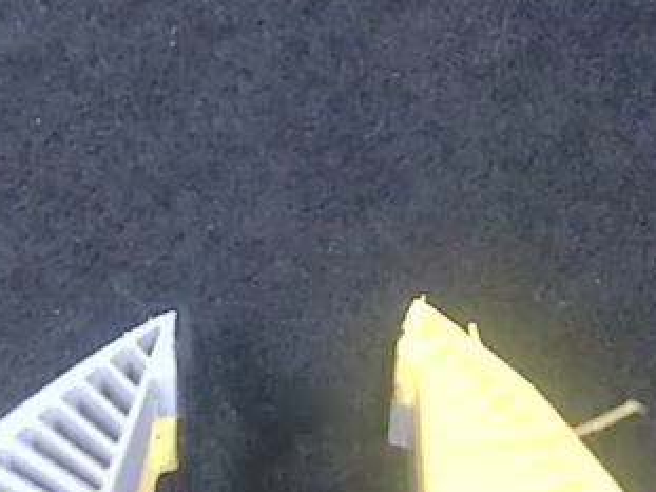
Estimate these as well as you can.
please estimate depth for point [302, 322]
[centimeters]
15.4 centimeters
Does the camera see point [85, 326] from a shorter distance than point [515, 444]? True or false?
False
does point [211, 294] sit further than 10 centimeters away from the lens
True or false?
True
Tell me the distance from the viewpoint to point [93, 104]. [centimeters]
14.5 centimeters
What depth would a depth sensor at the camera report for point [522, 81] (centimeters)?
16.4 centimeters
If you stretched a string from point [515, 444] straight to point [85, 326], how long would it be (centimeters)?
7.0 centimeters
